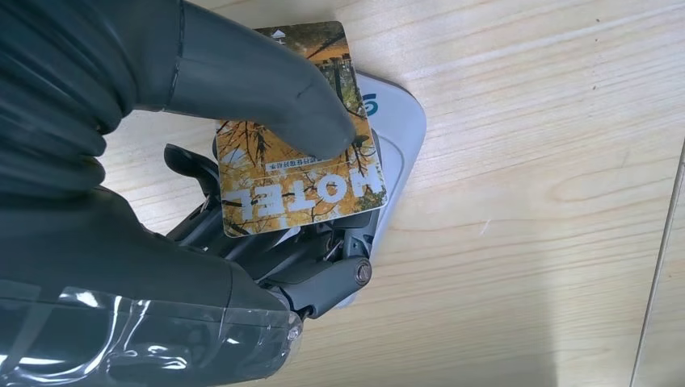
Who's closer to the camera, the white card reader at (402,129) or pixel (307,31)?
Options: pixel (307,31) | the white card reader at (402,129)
pixel (307,31)
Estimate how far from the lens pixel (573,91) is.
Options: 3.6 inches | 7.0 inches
7.0 inches
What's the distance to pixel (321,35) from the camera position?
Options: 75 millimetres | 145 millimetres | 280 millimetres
145 millimetres
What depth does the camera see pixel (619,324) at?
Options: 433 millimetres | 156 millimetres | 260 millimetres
260 millimetres
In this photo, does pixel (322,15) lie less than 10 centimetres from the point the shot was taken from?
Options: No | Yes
No
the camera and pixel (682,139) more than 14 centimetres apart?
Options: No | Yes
Yes
